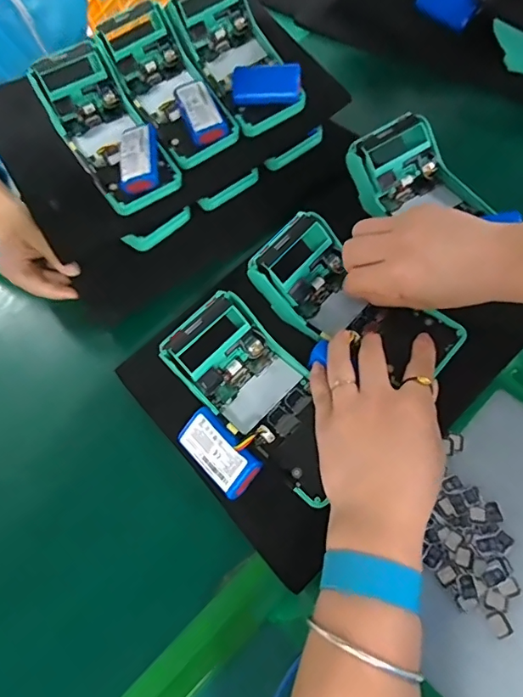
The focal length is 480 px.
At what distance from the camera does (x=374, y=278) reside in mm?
349

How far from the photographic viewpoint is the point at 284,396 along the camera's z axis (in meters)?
0.380

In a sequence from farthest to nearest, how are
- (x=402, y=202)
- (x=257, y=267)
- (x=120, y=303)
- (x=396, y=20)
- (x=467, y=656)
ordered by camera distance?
1. (x=396, y=20)
2. (x=120, y=303)
3. (x=402, y=202)
4. (x=257, y=267)
5. (x=467, y=656)

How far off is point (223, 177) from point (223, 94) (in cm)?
9.2

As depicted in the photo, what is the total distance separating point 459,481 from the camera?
0.353 metres

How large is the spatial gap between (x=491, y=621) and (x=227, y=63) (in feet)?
1.860

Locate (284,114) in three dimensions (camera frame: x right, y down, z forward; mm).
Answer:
(24, -242, 487)

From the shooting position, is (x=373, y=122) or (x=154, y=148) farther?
(x=373, y=122)

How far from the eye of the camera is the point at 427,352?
1.166ft

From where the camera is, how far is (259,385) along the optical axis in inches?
15.31

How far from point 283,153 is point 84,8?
578 mm

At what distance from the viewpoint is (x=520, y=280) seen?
318 millimetres

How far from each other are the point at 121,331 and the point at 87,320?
0.040m

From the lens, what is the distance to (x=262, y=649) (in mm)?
341

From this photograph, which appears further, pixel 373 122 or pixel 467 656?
pixel 373 122

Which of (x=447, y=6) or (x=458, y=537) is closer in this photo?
(x=458, y=537)

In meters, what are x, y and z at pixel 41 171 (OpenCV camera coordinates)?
(-0.221, -0.177, 0.473)

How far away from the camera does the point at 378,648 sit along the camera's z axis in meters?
0.245

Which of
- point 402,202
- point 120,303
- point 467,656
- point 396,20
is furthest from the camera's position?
point 396,20

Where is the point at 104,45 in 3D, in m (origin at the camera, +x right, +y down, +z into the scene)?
(-0.159, -0.307, 0.476)

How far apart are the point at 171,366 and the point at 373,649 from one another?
8.87 inches

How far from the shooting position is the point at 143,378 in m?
0.443

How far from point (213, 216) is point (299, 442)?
0.906ft
